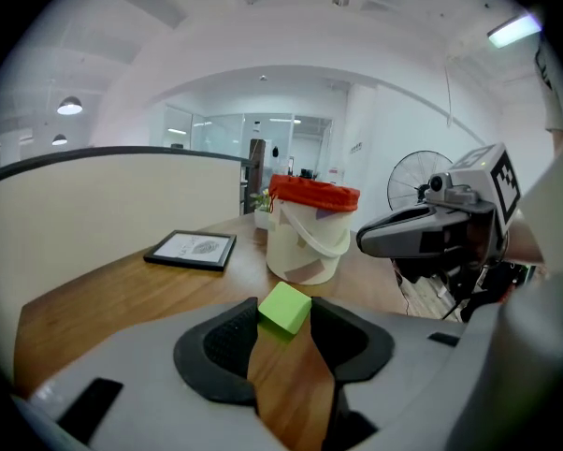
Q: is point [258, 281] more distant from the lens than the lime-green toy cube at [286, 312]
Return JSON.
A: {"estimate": true}
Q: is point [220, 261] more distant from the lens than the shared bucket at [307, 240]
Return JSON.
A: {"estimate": true}
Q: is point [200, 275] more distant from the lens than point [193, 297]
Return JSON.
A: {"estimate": true}
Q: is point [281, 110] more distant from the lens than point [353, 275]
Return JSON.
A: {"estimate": true}
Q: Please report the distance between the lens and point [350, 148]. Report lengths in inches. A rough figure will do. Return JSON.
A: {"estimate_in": 82}
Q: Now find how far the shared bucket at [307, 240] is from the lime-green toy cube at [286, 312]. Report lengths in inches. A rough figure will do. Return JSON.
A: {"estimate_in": 6}
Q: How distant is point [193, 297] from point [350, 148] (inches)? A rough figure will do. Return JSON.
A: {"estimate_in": 106}
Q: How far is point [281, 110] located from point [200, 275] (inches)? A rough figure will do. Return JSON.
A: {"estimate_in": 147}
